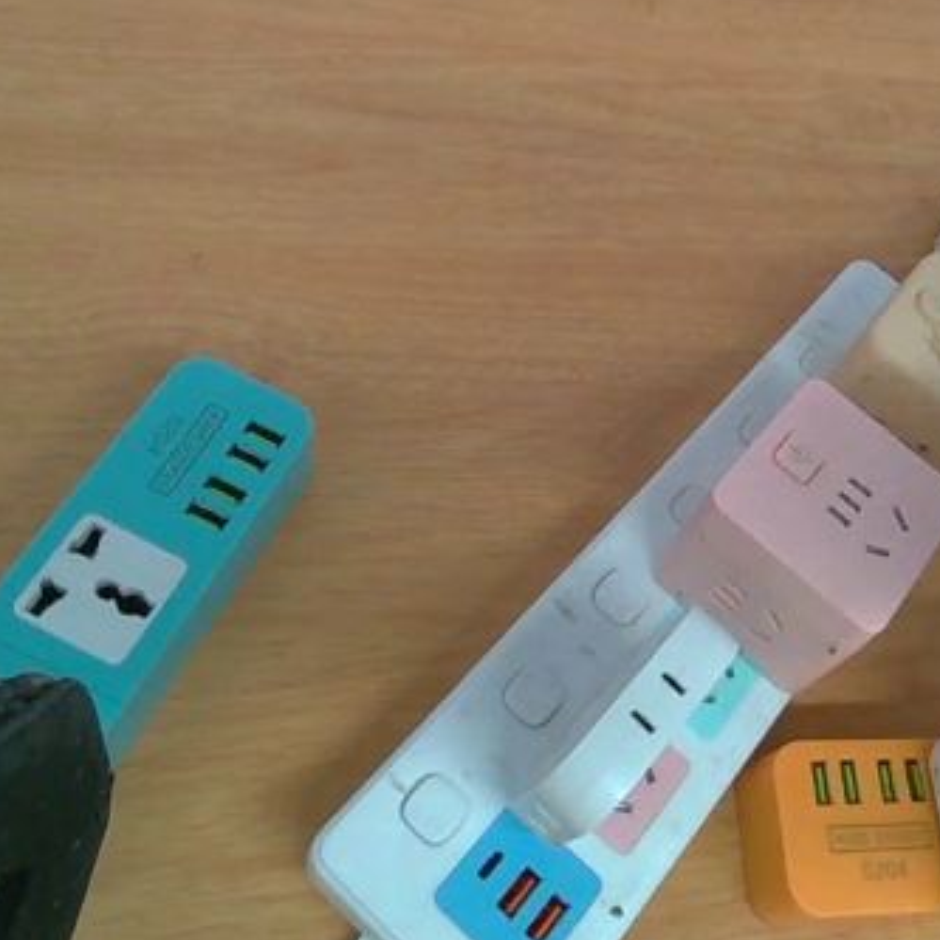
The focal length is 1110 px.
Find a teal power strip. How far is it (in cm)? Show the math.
Position in the image: (114, 594)
Edge pixels: (37, 534), (187, 654)
Size in pixels = √((187 − 37)² + (654 − 534)²) = 192 px
Actual size ≈ 5.4 cm
Depth = focal length × actual size / size in pixels = 1110 × 5.4 / 192 = 31.2 cm
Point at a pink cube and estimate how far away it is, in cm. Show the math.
Position in the image: (808, 543)
Edge pixels: (731, 472), (896, 609)
Size in pixels = √((896 − 731)² + (609 − 472)²) = 214 px
Actual size ≈ 5.7 cm
Depth = focal length × actual size / size in pixels = 1110 × 5.7 / 214 = 29.6 cm
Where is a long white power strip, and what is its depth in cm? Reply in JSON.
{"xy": [489, 924], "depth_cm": 28.4}
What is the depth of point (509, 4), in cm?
51.7
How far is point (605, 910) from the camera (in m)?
0.29
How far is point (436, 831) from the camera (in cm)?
29.2
